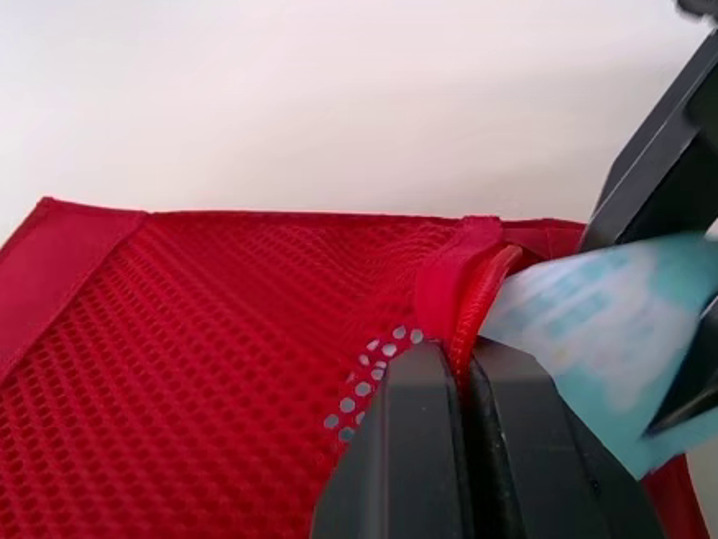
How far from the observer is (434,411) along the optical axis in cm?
7.0

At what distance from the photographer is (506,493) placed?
60 mm

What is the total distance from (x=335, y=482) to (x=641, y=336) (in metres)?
0.066

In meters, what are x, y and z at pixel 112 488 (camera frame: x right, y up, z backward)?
(-0.049, -0.044, -0.128)

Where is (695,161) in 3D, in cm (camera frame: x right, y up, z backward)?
(6.5, 2.1, -12.1)

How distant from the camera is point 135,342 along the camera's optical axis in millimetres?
159

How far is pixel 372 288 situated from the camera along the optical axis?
0.153 meters

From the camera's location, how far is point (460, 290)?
0.103 meters

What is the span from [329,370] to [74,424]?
5.9 cm

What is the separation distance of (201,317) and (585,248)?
0.300ft

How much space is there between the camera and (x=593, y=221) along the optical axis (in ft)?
0.419

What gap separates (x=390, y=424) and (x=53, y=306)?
0.144m

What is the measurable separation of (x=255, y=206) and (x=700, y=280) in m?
0.149

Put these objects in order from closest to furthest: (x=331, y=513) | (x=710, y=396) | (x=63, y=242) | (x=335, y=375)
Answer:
(x=331, y=513) < (x=710, y=396) < (x=335, y=375) < (x=63, y=242)

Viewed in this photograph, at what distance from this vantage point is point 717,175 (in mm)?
124

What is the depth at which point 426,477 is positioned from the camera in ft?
0.202

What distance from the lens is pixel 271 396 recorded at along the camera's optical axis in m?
0.133

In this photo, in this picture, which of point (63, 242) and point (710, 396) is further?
point (63, 242)

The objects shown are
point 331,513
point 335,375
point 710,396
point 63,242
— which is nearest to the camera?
point 331,513

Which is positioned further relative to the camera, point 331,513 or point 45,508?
point 45,508

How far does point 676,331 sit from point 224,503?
86mm

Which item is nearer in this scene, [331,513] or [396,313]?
[331,513]

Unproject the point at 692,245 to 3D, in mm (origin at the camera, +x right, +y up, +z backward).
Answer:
(62, 4, -116)
